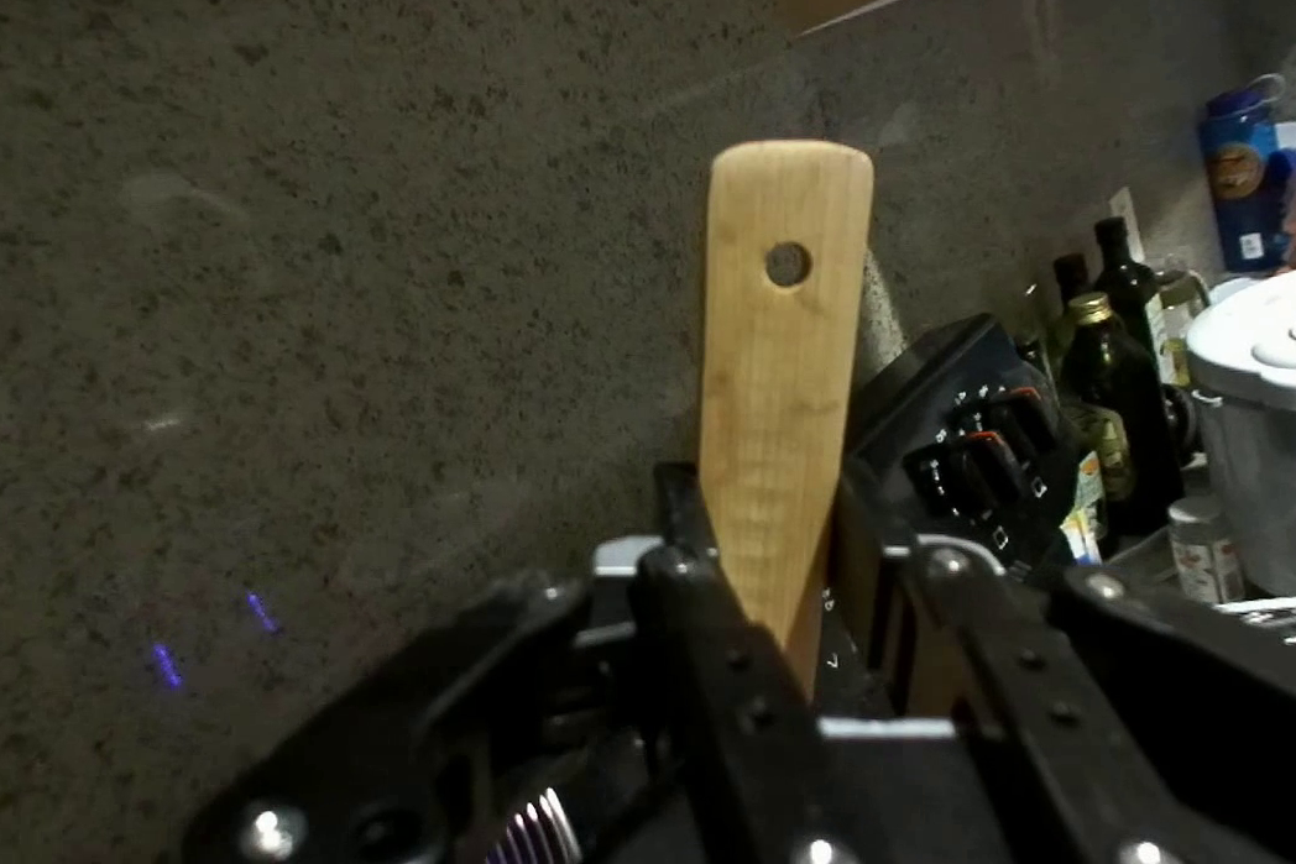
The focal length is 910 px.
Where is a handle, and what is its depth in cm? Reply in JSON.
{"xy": [778, 382], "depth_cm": 15.0}
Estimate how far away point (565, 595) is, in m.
0.12
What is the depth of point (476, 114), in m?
0.51
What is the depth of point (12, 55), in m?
0.36
